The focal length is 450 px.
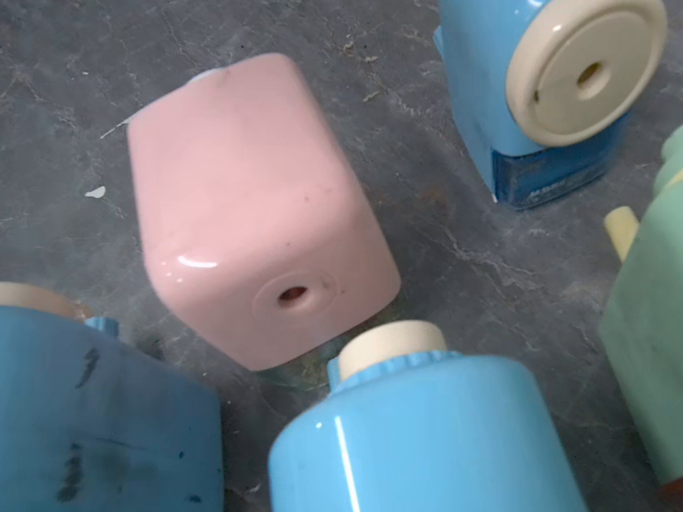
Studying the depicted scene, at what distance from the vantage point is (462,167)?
198 millimetres

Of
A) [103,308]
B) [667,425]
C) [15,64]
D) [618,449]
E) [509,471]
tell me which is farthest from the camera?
[15,64]

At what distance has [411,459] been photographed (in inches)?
2.60

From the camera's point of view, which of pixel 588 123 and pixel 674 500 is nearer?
pixel 674 500

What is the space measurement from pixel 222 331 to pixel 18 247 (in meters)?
0.181

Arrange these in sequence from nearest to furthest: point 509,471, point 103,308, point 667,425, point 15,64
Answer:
point 509,471, point 667,425, point 103,308, point 15,64

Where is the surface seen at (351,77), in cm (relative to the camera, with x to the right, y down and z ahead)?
(0.8, -8.7, 25.1)

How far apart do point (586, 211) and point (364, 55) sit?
148 millimetres

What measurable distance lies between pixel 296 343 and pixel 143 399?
43 millimetres

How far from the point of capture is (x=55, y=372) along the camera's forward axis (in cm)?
11.8

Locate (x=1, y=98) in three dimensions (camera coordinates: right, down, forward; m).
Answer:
(-0.197, -0.086, 0.335)

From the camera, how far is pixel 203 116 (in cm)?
13.4

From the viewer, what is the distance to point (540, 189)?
166 mm

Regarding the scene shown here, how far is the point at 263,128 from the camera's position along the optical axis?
0.124m

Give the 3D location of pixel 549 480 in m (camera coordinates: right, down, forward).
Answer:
(0.032, 0.033, 0.062)

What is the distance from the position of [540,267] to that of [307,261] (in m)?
0.097

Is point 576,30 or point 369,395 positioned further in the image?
point 576,30

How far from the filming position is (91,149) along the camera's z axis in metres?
0.284

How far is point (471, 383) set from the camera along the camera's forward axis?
71mm

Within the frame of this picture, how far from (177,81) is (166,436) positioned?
0.211m

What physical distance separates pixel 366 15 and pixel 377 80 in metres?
0.053

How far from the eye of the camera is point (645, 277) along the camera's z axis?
0.300 ft

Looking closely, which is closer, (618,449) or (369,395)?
(369,395)
